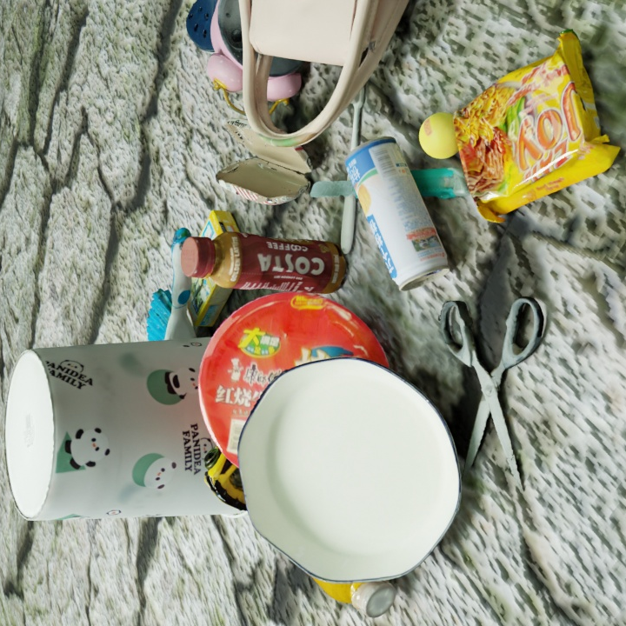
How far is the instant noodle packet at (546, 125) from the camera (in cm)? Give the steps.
Opposite edges: (461, 160), (594, 95)
True span across the line of sight ~ 11.7 cm
Span in pixels = sqrt((594 - 461)**2 + (160 - 95)**2) = 148 px
Focal length ~ 800 px
Distance from the camera = focal length * true span / span in pixels = 800 * 11.7 / 148 = 63.2 cm
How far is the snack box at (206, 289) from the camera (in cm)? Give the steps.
Opposite edges: (222, 210), (206, 327)
True span across the line of sight ~ 15.8 cm
Span in pixels = sqrt((222 - 206)**2 + (327 - 210)**2) = 118 px
Distance from the camera = focal length * true span / span in pixels = 800 * 15.8 / 118 = 107.1 cm
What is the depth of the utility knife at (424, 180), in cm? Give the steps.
Opposite edges: (313, 184), (466, 184)
True span across the line of sight ~ 15.1 cm
Span in pixels = 466 - 313 = 153 px
Distance from the camera = focal length * true span / span in pixels = 800 * 15.1 / 153 = 79.0 cm
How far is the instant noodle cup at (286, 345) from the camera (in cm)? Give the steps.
Opposite edges: (205, 424), (364, 321)
True span across the line of sight ~ 19.0 cm
Span in pixels = sqrt((364 - 205)**2 + (424 - 321)**2) = 189 px
Distance from the camera = focal length * true span / span in pixels = 800 * 19.0 / 189 = 80.4 cm
